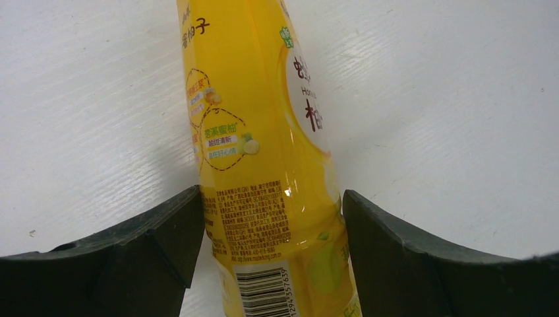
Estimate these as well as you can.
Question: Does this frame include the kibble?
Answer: no

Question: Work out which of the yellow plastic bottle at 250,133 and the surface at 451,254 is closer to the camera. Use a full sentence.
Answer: Weighing the yellow plastic bottle at 250,133 against the surface at 451,254 for camera distance, the nearer is the surface at 451,254.

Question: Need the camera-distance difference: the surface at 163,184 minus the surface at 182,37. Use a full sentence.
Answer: Along the optical axis, the surface at 163,184 is offset behind the surface at 182,37 by 1.5 inches.

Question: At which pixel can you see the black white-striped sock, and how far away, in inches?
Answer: I can't tell, because I don't see any black white-striped sock.

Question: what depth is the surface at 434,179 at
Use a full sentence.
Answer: The surface at 434,179 appears at a camera distance of 7.8 inches.

